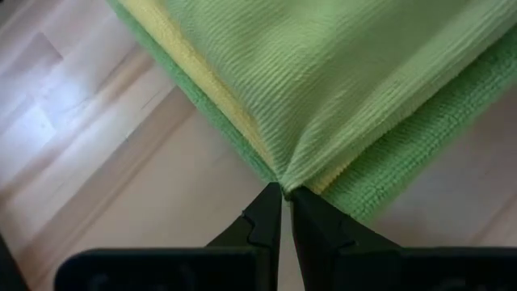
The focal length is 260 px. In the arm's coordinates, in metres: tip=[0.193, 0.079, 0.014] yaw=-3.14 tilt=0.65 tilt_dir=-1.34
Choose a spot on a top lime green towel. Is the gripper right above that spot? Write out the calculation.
Top lime green towel: pixel (284, 175)
Spot straight below the gripper: (288, 197)
Gap right in the picture ≈ 0.001 m
Gap up in the picture ≈ 0.006 m
Picture right, in the arm's axes = (cos(yaw), sin(yaw)) = (cos(-3.14), sin(-3.14)) = (-1.000, -0.002)
Picture up, in the arm's axes = (-sin(yaw), cos(yaw)) = (0.002, -1.000)
Move = gap right * picture right + gap up * picture up = 0.001 * (-1.000, -0.002) + 0.006 * (0.002, -1.000) = (-0.001, -0.006) m
Target = tip + move = (0.193, 0.079) + (-0.001, -0.006) = (0.192, 0.073) m
Length of the move = sqrt((-0.001)^2 + (-0.006)^2) = 0.006 m
Lined up (within 0.02 m)? 0.006 < 0.02, so yes
